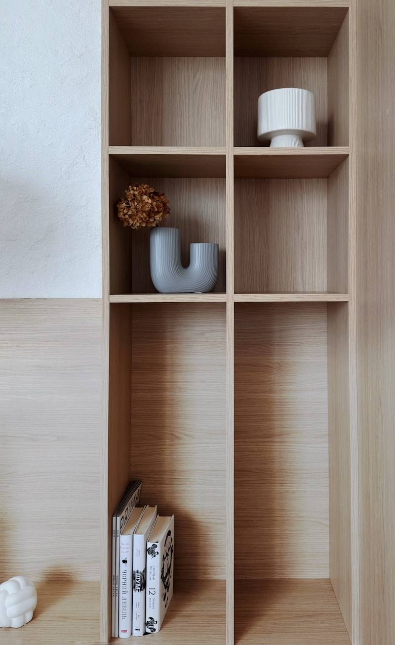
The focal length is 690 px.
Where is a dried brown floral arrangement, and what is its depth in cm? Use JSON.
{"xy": [142, 207], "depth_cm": 149.2}
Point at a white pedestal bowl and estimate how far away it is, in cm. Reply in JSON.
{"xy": [286, 117], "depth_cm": 149.9}
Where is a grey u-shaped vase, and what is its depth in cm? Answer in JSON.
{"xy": [174, 267], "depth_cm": 153.7}
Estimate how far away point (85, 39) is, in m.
1.64
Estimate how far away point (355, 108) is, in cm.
147.2
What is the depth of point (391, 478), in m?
1.27
